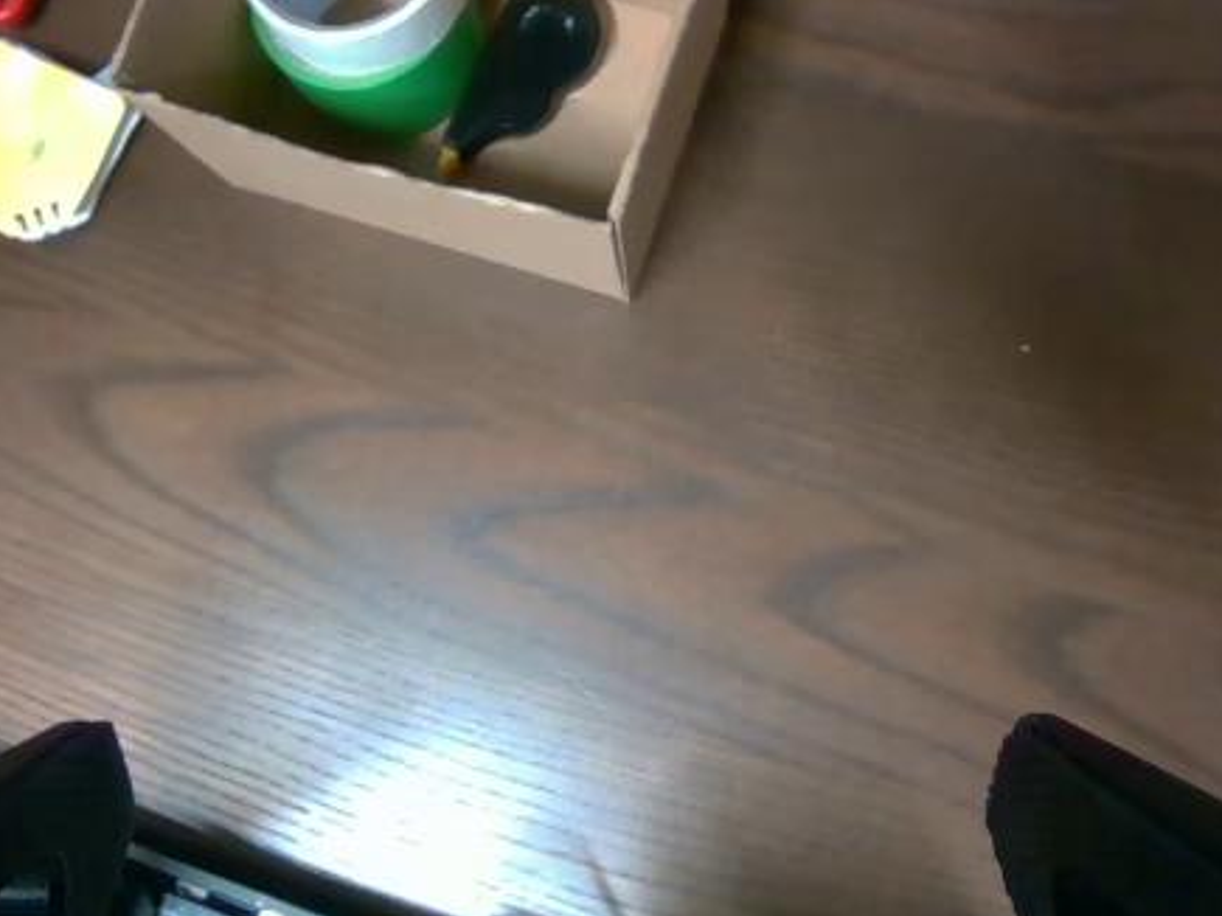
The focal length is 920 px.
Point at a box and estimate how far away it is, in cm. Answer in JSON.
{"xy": [358, 175], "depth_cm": 31.6}
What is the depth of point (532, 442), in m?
0.387
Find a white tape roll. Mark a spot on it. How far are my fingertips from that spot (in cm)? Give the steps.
Where the fingertips would meet: pixel (551, 789), depth: about 9.5 cm
White tape roll: pixel (377, 51), depth: about 32.1 cm
Ahead = object depth - fingertip depth = 32.1 - 9.5 = 22.6 cm
Right of the fingertips: about -6.2 cm
Down from the fingertips: about -17.7 cm
Straight-line distance = sqrt(ahead^2 + right^2 + down^2) = sqrt(22.6^2 + (-6.2)^2 + (-17.7)^2) = 29.4 cm
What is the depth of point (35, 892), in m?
0.082
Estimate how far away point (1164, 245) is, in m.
0.362
